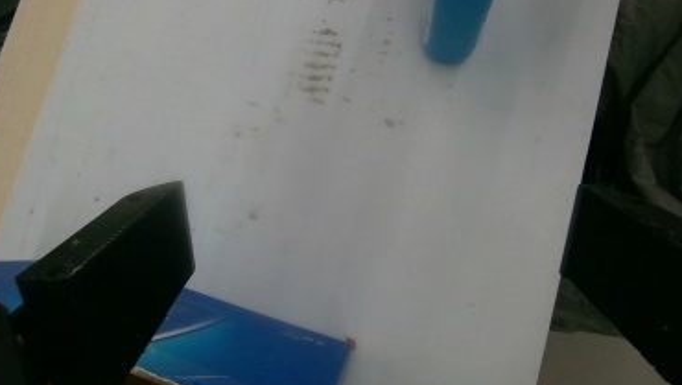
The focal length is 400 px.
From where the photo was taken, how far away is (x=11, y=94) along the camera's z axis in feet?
1.319

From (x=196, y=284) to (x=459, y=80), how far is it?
292 mm

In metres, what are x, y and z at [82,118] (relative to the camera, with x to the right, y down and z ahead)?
(-0.255, -0.073, 0.386)

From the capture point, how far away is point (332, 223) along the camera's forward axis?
1.132ft

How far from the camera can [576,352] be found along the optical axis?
97.3 centimetres

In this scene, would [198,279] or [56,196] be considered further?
[56,196]

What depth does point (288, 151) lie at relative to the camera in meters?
0.357

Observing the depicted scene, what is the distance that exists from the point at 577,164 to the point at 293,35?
27.1 cm

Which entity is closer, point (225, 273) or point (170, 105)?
point (225, 273)

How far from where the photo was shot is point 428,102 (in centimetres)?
34.7

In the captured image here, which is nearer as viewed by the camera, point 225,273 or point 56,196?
point 225,273

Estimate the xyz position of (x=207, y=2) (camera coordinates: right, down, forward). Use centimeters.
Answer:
(-13.1, -18.6, 38.4)

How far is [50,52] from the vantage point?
0.401 m

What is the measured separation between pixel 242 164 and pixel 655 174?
0.436 metres

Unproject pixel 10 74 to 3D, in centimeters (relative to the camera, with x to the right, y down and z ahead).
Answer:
(-34.5, -12.3, 40.7)

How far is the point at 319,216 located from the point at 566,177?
0.206 m

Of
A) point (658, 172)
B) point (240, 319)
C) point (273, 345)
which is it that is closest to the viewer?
point (273, 345)

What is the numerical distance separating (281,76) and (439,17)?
0.150m

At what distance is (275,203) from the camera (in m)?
0.353

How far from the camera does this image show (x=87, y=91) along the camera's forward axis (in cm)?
38.9

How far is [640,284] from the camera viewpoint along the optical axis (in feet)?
0.246

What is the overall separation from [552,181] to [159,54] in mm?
376

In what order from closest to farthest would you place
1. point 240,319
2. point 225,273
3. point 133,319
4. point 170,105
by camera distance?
point 133,319
point 240,319
point 225,273
point 170,105
